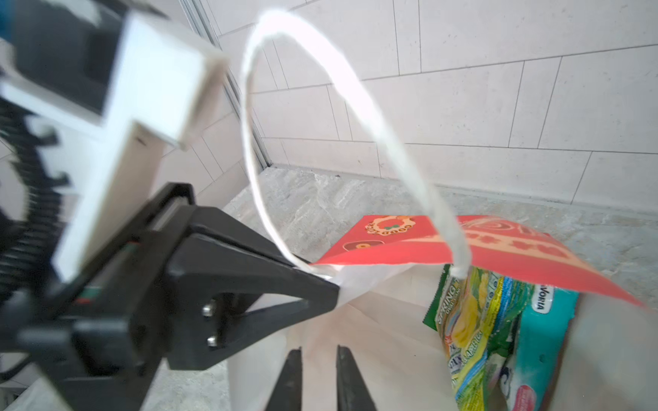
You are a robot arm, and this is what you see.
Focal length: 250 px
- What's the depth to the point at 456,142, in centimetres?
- Its depth is about 47.3 centimetres.
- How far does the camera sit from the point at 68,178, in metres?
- The depth is 0.089 metres.
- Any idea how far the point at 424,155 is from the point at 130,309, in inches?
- Around 20.7 inches, point to point.
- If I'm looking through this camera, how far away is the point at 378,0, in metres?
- It's roughly 0.404 metres from the lens.
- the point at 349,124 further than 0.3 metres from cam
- yes
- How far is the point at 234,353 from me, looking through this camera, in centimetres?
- It's 13.0 centimetres away.
